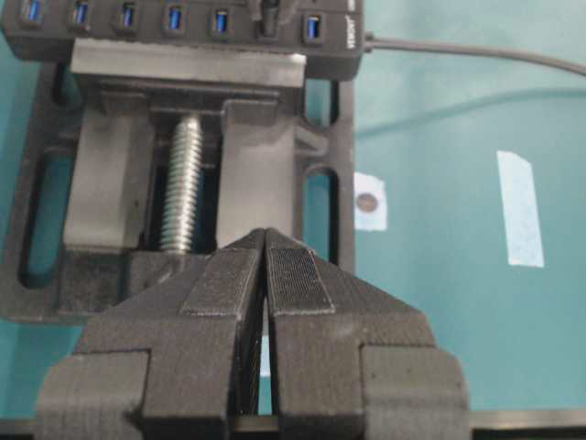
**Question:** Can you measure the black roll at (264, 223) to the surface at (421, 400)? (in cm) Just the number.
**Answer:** Can't see any black roll.

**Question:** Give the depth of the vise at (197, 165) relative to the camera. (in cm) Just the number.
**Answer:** 25

